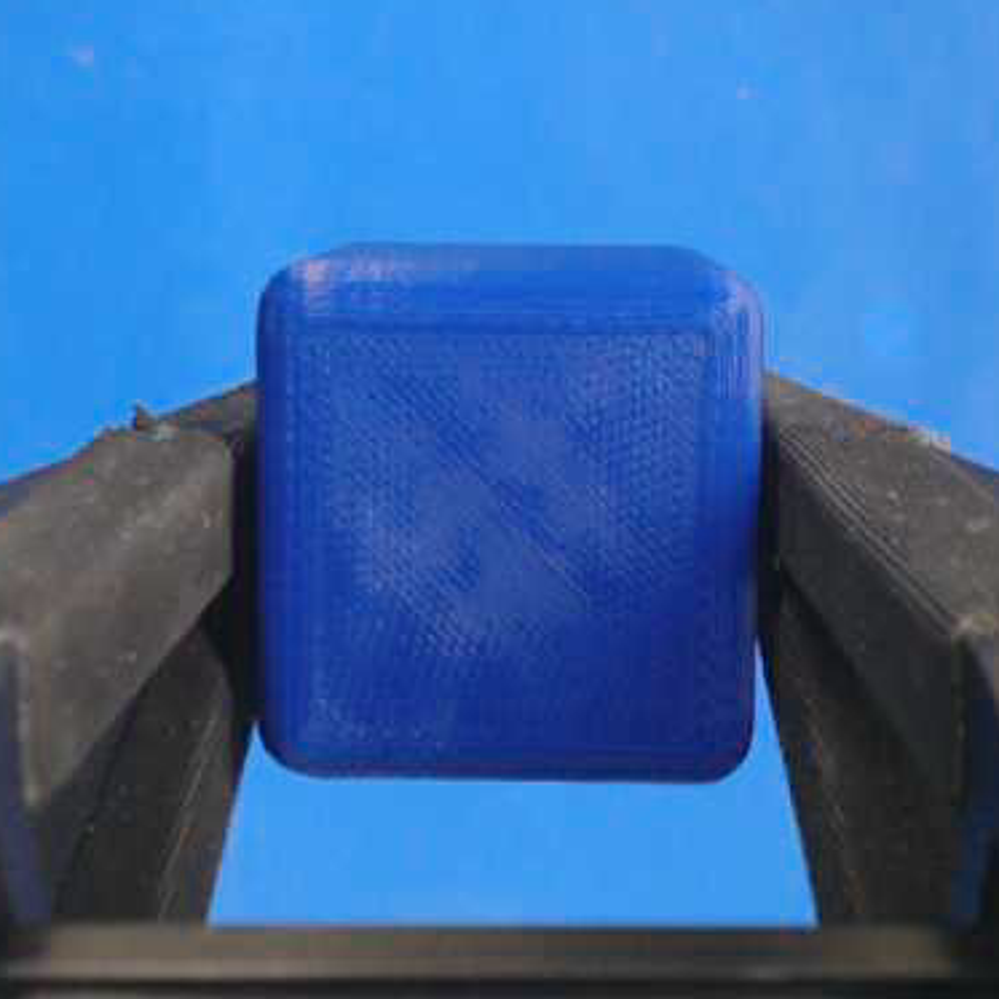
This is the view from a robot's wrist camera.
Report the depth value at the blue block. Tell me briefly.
Roughly 13.0 cm.

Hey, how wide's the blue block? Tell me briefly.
About 3.8 cm across.

